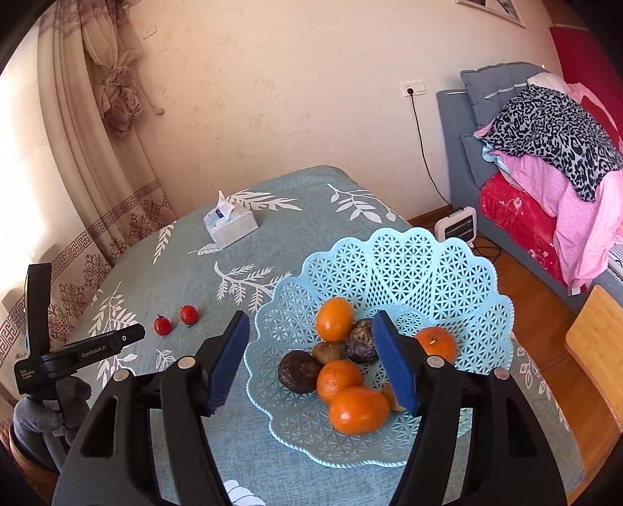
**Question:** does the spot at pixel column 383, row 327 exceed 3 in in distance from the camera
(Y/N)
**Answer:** Y.

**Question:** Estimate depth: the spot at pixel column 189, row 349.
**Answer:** Approx. 26.7 cm.

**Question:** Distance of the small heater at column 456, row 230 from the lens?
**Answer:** Approx. 113.9 cm.

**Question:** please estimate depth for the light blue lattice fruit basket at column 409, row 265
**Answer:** Approx. 22.9 cm.

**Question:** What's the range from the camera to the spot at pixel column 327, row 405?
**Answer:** Approx. 16.4 cm.

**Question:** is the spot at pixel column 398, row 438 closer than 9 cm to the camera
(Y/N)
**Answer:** N.

